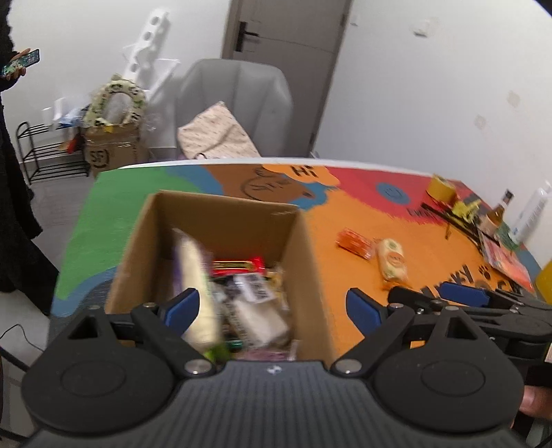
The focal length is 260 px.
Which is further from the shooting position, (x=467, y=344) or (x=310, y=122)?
(x=310, y=122)

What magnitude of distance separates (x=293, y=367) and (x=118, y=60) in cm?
196.5

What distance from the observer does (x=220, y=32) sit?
133.7 cm

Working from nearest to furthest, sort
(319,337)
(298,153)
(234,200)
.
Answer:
1. (319,337)
2. (234,200)
3. (298,153)

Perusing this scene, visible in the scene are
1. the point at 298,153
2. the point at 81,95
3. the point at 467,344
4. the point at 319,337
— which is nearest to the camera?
the point at 467,344

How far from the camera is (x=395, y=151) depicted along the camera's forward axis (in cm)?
124.7

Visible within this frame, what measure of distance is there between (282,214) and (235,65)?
0.948 metres

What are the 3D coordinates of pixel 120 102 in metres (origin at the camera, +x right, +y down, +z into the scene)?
(-0.939, -0.791, 1.229)

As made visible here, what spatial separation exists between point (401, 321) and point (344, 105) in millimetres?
1895

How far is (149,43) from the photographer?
116.5cm

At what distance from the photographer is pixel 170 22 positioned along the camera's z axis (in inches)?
46.59

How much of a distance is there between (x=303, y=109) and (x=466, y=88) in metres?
1.370

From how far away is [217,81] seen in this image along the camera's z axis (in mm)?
899

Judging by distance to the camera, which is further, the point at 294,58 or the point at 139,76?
the point at 294,58

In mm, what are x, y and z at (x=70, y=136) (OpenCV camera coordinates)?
(-1564, -729, 1418)

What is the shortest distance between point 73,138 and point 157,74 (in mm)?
816

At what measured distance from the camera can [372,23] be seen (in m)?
1.182

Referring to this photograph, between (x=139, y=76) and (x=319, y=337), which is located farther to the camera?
(x=139, y=76)

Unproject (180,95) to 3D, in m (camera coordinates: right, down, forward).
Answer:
(-0.354, -0.515, 0.840)

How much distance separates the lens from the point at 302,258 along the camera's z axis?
0.244 meters

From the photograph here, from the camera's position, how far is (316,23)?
141.3 centimetres

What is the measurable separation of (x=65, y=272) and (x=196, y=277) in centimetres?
20.0

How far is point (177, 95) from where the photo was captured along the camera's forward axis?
84.5 centimetres
